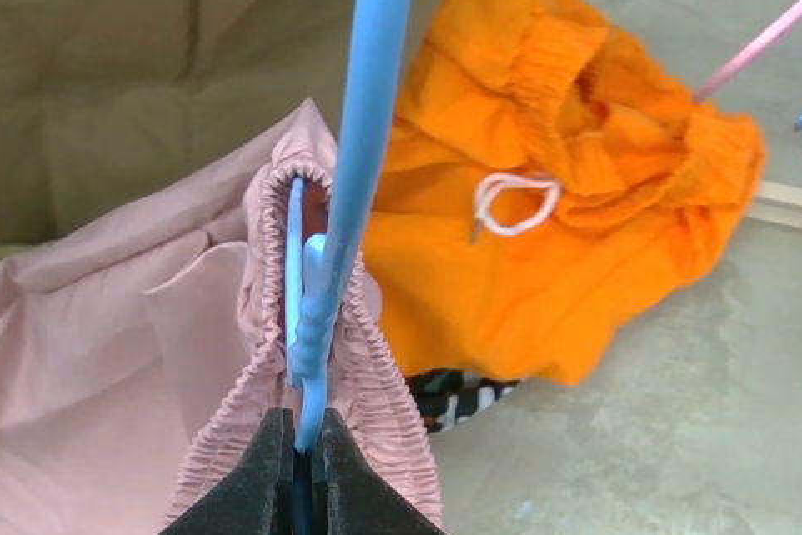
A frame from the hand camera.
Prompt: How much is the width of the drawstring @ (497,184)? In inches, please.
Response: That'd be about 1.6 inches.

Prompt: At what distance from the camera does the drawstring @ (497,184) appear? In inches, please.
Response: 18.2 inches or so.

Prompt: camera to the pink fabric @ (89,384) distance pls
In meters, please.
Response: Close to 0.429 meters.

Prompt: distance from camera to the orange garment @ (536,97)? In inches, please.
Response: Around 16.4 inches.

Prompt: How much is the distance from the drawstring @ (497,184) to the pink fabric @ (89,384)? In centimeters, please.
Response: I get 28.3 centimeters.

